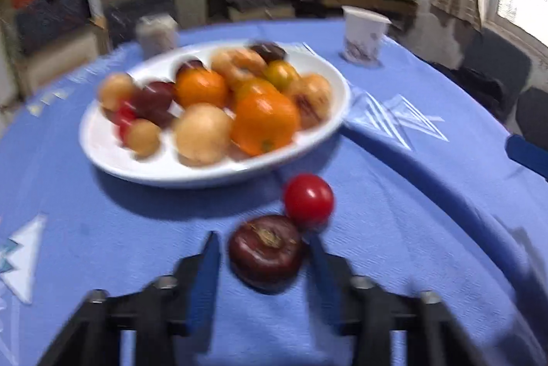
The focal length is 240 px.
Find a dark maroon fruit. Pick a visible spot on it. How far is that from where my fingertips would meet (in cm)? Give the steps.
Where the fingertips would meet: at (261, 241), depth ≈ 13.1 cm
Dark maroon fruit: at (264, 248), depth ≈ 11.1 cm
Forward = object depth - fingertip depth = 11.1 - 13.1 = -2.0 cm
Right of the fingertips ≈ 0.2 cm
Down from the fingertips ≈ -0.2 cm
Straight-line distance = √(forward² + right² + down²) = √((-2.0)² + 0.2² + (-0.2)²) = 2.0 cm
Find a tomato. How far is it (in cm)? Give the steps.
Position in the image: (307, 197)
Edges: (308, 173), (308, 227)
Apparent size = 227 - 173 = 54 px
Actual size ≈ 3.0 cm
Distance from the camera = focal length · actual size / apparent size = 240 · 3.0 / 54 = 13.3 cm
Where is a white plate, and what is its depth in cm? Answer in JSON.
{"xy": [97, 134], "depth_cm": 17.2}
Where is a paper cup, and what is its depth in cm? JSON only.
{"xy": [365, 28], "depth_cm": 26.1}
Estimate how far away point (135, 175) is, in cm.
12.4
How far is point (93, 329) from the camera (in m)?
0.048
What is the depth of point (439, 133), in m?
0.200
